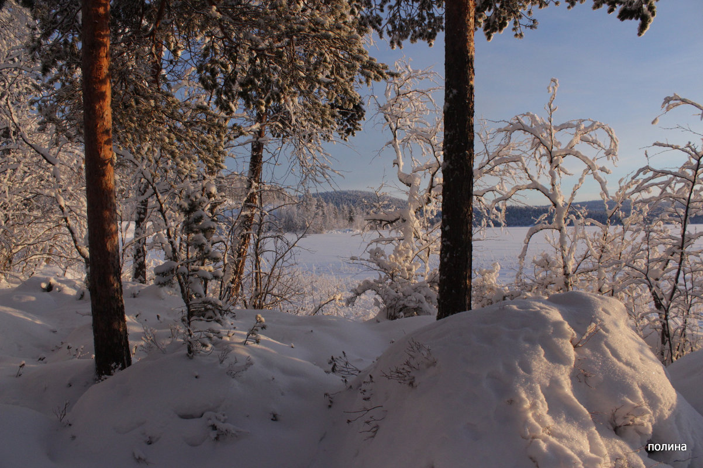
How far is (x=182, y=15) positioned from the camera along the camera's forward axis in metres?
4.82

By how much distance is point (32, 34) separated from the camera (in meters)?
4.79

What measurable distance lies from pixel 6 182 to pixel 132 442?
9649mm

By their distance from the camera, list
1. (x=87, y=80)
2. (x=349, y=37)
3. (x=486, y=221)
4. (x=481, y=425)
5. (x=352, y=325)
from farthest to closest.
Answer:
(x=486, y=221) → (x=352, y=325) → (x=349, y=37) → (x=87, y=80) → (x=481, y=425)

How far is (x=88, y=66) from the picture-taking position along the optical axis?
12.4 ft

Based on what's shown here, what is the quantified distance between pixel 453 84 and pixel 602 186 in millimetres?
6263

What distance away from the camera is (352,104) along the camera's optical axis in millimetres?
5387

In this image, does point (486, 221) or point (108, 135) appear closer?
point (108, 135)

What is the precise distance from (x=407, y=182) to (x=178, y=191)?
7265 mm

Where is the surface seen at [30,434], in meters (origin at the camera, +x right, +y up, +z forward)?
(-2.70, -1.69, 2.96)

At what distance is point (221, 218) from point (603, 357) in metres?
8.39

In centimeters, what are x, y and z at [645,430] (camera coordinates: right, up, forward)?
(190, -127, 228)

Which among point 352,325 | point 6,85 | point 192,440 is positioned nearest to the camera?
point 192,440

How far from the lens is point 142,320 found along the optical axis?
6.11 m

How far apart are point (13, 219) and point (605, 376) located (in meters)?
13.6

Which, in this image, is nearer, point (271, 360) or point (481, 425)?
point (481, 425)

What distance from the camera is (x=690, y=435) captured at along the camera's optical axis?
95.6 inches

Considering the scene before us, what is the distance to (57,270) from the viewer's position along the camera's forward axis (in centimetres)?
1368

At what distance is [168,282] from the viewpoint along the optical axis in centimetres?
369

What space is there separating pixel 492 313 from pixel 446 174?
2.15 metres

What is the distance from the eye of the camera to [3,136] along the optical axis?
952 cm

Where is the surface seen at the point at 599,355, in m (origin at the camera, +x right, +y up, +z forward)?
(1.82, -0.89, 2.59)

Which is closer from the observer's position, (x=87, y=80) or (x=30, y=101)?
(x=87, y=80)
